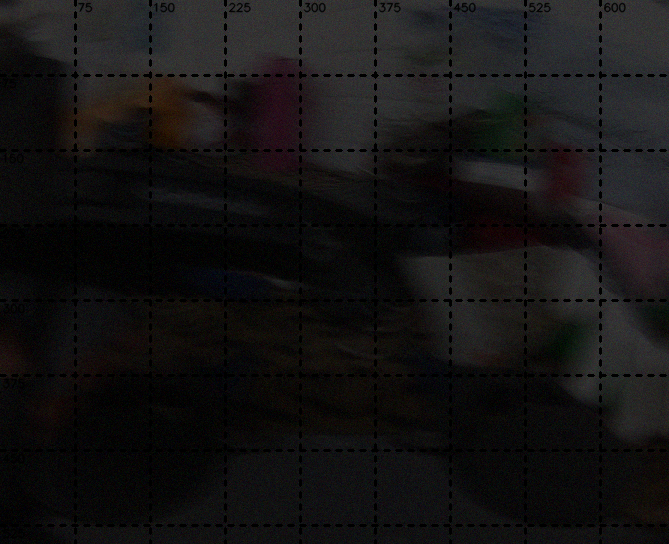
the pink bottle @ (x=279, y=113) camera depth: 45 centimetres
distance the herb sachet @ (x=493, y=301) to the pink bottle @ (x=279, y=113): 43 centimetres
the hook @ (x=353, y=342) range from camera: 19 centimetres
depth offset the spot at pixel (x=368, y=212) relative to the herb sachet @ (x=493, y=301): 7 centimetres
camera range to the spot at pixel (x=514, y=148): 23 centimetres
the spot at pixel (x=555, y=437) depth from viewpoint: 5 centimetres
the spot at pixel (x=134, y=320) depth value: 20 centimetres
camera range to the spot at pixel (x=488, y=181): 21 centimetres
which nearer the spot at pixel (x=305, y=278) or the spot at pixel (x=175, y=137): the spot at pixel (x=305, y=278)
